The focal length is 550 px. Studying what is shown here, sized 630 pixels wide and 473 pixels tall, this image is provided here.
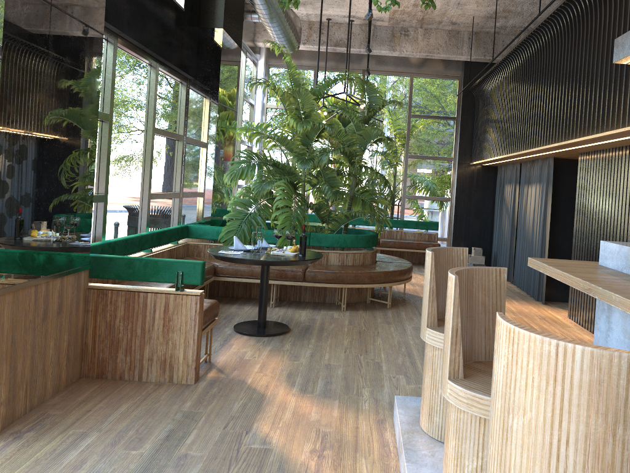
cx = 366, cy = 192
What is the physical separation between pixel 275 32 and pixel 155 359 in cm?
513

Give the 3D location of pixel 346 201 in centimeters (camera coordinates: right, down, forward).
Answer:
(-31, 13, 797)

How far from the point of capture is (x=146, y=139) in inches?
224

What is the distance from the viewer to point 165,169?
632 cm

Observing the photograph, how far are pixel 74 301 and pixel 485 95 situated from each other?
7.86 m

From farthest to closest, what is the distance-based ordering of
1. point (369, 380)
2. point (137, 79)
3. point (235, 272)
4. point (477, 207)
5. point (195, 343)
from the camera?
1. point (477, 207)
2. point (235, 272)
3. point (137, 79)
4. point (369, 380)
5. point (195, 343)

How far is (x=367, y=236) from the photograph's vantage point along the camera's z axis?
22.5ft

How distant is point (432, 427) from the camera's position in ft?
9.43

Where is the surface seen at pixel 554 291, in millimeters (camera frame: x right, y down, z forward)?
(2645, 1396, 7722)

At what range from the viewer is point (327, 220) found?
23.8ft

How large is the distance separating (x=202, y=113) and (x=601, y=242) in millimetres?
5000

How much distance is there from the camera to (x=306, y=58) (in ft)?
35.7

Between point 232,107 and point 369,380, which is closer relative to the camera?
point 369,380

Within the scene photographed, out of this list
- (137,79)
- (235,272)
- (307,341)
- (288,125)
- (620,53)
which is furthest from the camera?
(288,125)

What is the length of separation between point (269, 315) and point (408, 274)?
6.08 feet

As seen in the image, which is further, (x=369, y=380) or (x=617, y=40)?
(x=369, y=380)

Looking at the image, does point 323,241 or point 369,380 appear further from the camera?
point 323,241

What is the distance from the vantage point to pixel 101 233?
4751 mm

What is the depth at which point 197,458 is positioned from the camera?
2.79 metres

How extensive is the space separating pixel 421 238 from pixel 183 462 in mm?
8372

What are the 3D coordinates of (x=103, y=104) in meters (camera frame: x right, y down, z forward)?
(-2.29, -0.76, 4.73)

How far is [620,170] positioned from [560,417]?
4.92 meters

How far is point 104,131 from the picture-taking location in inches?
187
